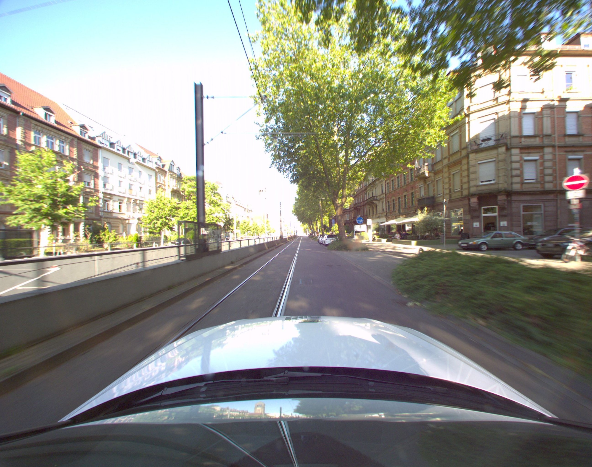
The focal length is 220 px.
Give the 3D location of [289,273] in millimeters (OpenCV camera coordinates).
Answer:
(-409, 1585, 8619)

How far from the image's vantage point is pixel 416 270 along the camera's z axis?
5754mm

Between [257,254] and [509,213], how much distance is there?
21.8 meters

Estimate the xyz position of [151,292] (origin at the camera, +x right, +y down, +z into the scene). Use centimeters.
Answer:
(-342, 138, 511)

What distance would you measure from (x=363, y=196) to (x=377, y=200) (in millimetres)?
12012

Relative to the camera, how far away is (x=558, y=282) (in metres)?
3.33

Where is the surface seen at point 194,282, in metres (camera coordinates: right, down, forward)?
(-3.11, 1.46, 6.53)

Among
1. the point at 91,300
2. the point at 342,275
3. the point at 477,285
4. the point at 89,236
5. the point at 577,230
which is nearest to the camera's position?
the point at 91,300

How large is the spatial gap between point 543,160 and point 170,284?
2864cm

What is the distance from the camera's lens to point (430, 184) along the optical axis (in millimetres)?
27960

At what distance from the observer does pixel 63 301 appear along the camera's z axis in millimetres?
3264

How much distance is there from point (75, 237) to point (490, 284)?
129ft

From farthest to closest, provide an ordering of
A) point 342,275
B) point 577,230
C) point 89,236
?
1. point 89,236
2. point 577,230
3. point 342,275

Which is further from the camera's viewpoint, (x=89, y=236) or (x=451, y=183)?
(x=89, y=236)

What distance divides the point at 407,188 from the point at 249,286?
3384cm

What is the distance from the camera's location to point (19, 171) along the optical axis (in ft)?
77.8

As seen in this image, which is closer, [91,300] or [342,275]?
[91,300]

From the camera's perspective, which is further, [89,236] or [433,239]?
[89,236]

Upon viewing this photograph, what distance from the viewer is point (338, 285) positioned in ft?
21.5

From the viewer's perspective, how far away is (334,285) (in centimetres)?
660

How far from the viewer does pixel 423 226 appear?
21051 mm

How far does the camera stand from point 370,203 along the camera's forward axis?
167 ft

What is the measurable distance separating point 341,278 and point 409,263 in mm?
2169
